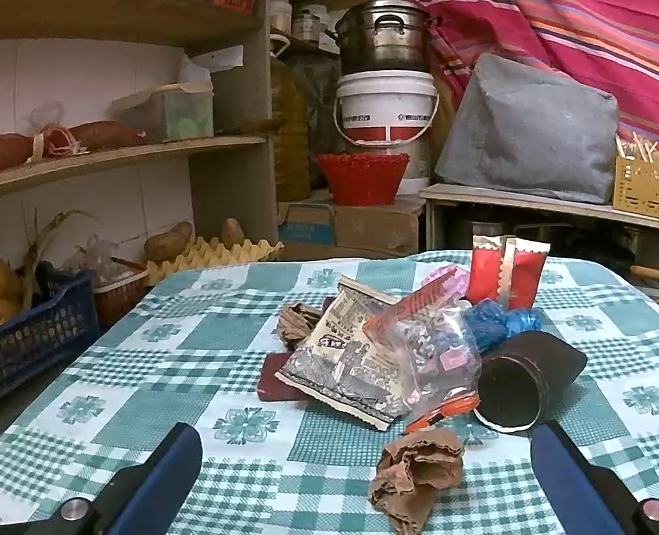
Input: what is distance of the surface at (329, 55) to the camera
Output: The camera depth at the surface at (329, 55) is 1230 millimetres.
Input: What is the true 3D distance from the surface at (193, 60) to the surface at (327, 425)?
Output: distance from the surface at (193, 60) to the surface at (327, 425) is roughly 980 millimetres
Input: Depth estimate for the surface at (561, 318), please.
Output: Measured from the camera, the surface at (561, 318) is 394 millimetres away.
